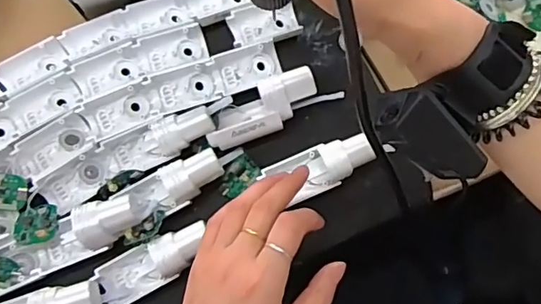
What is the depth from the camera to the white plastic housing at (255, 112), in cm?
41.4
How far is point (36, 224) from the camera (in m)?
0.39
